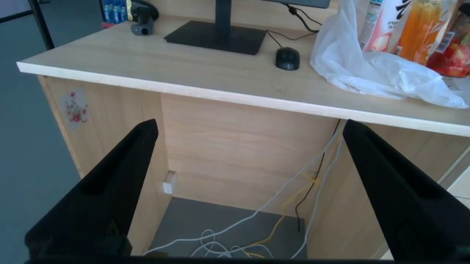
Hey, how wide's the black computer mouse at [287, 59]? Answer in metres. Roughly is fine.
0.05 metres
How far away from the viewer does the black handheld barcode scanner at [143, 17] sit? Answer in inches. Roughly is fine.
25 inches
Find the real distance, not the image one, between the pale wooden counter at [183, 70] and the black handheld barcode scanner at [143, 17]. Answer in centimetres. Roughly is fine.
28 centimetres
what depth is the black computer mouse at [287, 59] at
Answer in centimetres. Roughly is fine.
51 centimetres
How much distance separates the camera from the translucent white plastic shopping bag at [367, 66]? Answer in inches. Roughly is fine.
17 inches
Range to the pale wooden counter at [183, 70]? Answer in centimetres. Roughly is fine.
46 centimetres
